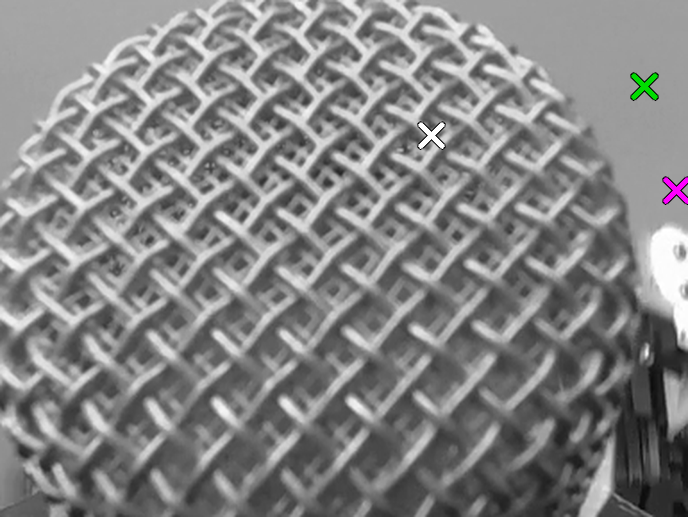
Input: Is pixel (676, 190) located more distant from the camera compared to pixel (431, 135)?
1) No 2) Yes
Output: 2
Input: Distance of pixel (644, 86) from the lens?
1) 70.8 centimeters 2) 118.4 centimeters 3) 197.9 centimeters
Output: 1
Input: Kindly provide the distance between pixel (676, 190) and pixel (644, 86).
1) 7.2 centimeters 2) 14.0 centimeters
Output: 2
